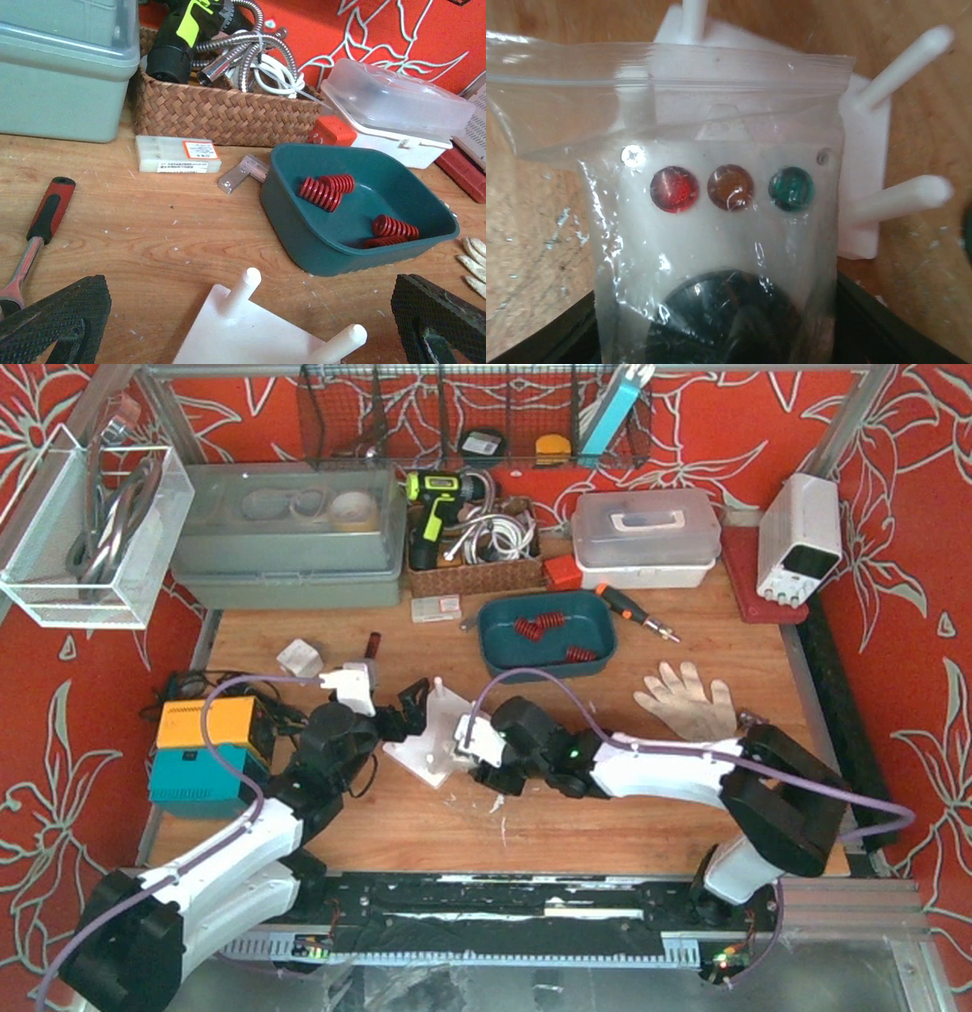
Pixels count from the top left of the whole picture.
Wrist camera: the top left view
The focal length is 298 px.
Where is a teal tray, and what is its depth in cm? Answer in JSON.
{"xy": [304, 227], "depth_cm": 28.4}
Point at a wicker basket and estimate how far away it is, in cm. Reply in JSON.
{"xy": [220, 114], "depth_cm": 37.6}
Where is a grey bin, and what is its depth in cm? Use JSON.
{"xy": [60, 83], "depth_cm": 27.0}
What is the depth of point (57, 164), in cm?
30.1
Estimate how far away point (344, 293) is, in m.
0.310
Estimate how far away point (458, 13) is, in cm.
58.9
